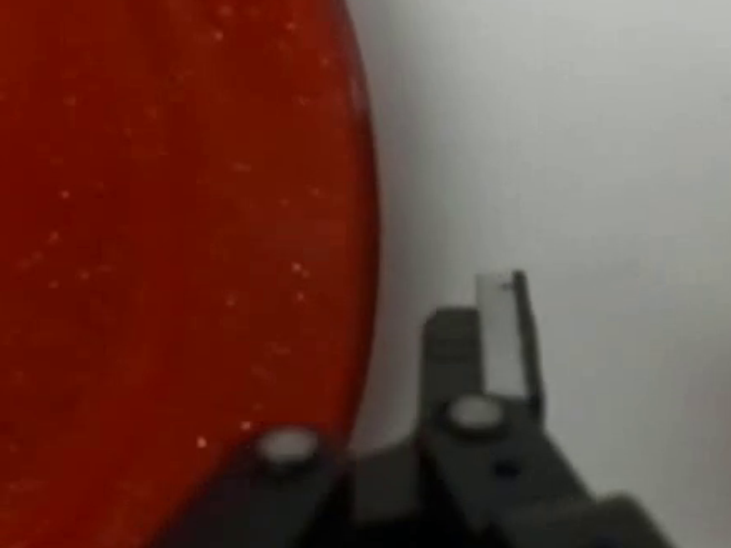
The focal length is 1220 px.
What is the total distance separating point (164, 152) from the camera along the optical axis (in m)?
0.227

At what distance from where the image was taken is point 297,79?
0.199 metres

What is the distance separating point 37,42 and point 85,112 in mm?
15

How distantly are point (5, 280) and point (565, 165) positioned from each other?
11.0 cm

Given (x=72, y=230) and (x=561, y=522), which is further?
(x=72, y=230)

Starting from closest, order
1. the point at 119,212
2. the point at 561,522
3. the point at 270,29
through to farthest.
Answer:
the point at 561,522, the point at 270,29, the point at 119,212

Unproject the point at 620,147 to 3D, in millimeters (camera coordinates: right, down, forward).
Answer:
(45, -22, 211)

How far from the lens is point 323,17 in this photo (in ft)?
0.636

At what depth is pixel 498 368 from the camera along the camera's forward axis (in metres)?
0.143

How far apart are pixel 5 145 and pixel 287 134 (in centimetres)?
6.3

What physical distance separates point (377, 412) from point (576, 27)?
0.266 feet

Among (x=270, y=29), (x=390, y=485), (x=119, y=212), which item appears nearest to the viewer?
(x=390, y=485)

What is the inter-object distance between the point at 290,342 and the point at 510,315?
0.211ft

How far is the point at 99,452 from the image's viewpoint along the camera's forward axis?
243mm

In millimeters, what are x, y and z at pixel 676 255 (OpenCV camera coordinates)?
(55, -3, 213)

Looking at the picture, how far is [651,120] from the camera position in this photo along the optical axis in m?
0.208

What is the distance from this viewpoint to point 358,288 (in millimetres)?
203

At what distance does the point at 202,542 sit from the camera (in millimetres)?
109

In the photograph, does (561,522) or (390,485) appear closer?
(561,522)

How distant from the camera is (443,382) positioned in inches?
5.67

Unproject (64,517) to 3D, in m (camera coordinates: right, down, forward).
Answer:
(-0.058, 0.047, 0.246)

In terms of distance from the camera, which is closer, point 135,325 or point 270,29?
point 270,29

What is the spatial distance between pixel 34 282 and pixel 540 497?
0.493 ft
